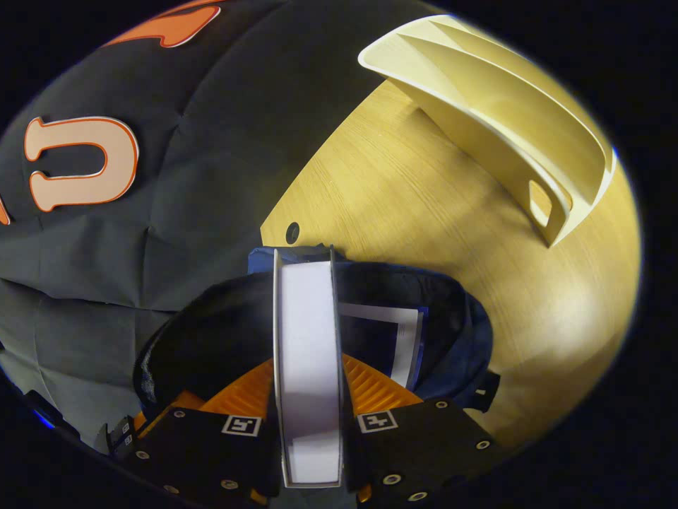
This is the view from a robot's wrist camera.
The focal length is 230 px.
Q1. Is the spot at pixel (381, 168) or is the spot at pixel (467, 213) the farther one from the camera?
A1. the spot at pixel (381, 168)

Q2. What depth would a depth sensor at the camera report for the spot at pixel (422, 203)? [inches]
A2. 11.6 inches

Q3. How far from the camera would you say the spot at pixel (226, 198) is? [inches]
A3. 18.8 inches

